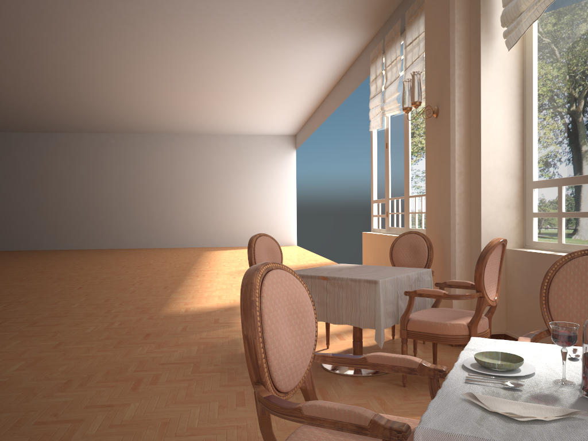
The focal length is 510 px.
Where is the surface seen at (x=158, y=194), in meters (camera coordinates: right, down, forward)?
(-4.74, -1.13, 17.85)

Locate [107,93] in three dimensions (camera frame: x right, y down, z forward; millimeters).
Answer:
(-4397, -3134, 12015)

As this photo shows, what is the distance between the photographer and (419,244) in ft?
14.0

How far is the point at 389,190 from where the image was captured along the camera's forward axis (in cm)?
733

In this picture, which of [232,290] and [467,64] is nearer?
[467,64]

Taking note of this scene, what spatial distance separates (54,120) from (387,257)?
40.3 ft

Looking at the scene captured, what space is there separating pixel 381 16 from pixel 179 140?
38.3 ft

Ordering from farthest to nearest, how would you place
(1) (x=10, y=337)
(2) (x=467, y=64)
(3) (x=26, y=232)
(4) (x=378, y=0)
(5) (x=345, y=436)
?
1. (3) (x=26, y=232)
2. (4) (x=378, y=0)
3. (1) (x=10, y=337)
4. (2) (x=467, y=64)
5. (5) (x=345, y=436)

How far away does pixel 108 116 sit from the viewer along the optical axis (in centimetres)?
1474

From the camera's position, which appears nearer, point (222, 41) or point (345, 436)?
point (345, 436)

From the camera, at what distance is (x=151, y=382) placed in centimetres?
331

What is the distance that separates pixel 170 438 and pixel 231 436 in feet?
0.96

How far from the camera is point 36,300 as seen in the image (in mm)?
6707

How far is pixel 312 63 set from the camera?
9.78 meters

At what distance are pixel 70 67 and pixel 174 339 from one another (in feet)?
24.7

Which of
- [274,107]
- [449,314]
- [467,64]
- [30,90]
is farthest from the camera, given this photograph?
[274,107]

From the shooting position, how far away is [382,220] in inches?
303

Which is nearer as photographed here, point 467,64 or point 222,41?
point 467,64

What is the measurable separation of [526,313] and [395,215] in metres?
3.51

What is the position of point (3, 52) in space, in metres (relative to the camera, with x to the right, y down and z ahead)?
(-5.11, -3.06, 8.96)

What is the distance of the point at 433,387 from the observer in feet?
5.10

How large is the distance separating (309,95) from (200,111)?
3.41 meters

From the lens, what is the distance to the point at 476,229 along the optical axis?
13.2ft
